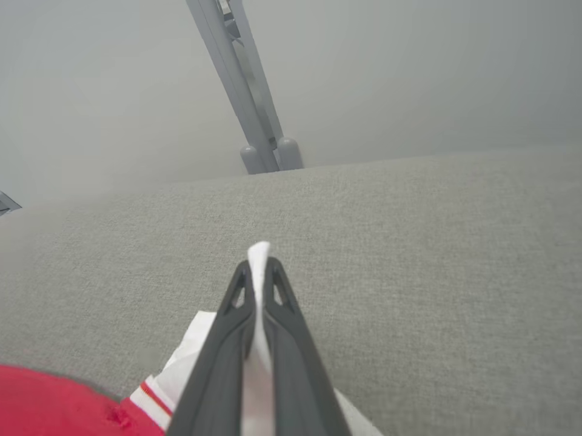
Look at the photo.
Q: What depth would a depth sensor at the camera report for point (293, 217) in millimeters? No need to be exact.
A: about 253 mm
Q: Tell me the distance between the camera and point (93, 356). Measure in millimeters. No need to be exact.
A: about 196 mm
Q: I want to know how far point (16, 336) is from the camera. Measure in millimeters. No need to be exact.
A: about 233 mm
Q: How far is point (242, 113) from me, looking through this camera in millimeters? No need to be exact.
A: about 563 mm
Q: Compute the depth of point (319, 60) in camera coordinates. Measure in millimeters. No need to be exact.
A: about 480 mm
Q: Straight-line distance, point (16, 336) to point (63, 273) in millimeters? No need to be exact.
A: about 73 mm
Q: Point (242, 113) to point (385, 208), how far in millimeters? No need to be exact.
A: about 411 mm
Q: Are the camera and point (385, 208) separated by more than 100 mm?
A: yep
